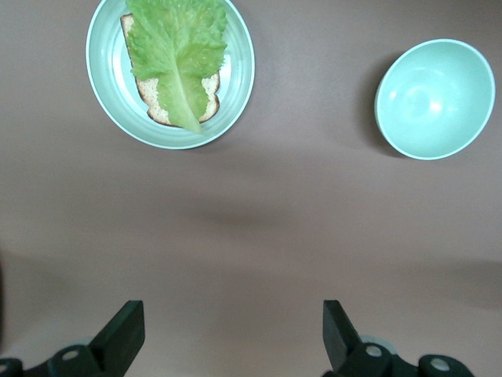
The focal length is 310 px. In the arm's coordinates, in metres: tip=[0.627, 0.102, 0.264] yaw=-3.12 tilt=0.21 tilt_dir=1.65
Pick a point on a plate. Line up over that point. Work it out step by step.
Plate: pixel (126, 110)
Going straight down, the gripper lands at: (243, 179)
Gap right in the picture ≈ -0.145 m
Gap up in the picture ≈ 0.097 m
Picture right, in the arm's axes = (cos(yaw), sin(yaw)) = (cos(-3.12), sin(-3.12)) = (-1.000, -0.022)
Picture up, in the arm's axes = (-sin(yaw), cos(yaw)) = (0.022, -1.000)
Move = gap right × picture right + gap up × picture up = -0.145 × (-1.000, -0.022) + 0.097 × (0.022, -1.000) = (0.147, -0.094) m
New position = tip + move = (0.627, 0.102) + (0.147, -0.094) = (0.774, 0.008) m
Length of the move = √(0.147² + (-0.094)²) = 0.174 m
Lined up to begin with (within 0.02 m)? 0.174 ≥ 0.02, so no
